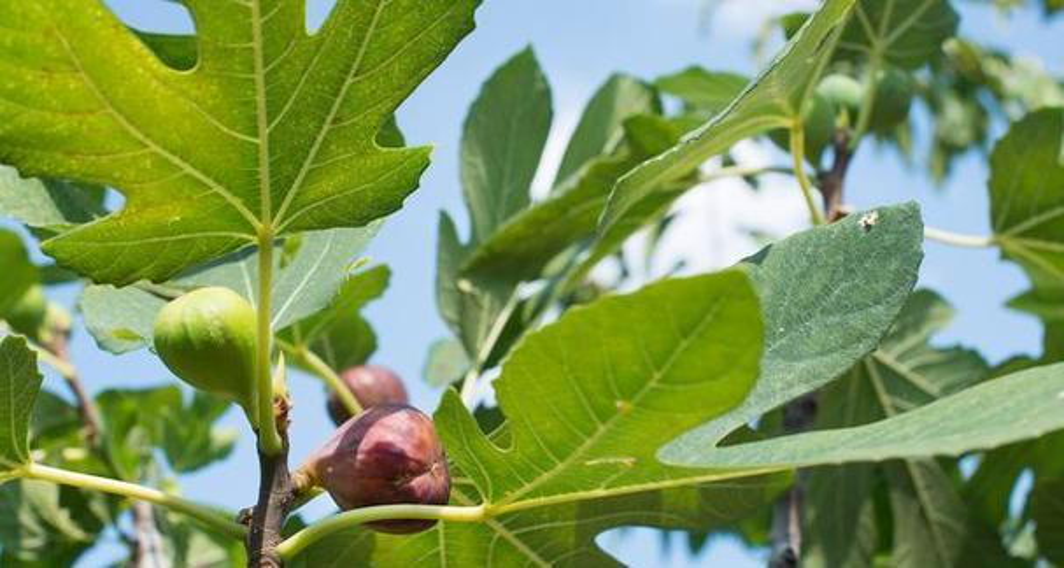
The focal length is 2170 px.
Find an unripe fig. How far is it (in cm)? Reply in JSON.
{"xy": [384, 465], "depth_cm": 75.8}
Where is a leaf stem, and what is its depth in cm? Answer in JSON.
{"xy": [265, 349], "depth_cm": 75.4}
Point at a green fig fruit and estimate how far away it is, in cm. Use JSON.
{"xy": [211, 342], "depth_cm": 72.7}
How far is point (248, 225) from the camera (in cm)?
76.9
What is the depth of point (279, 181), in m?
0.753
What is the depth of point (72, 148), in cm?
72.6
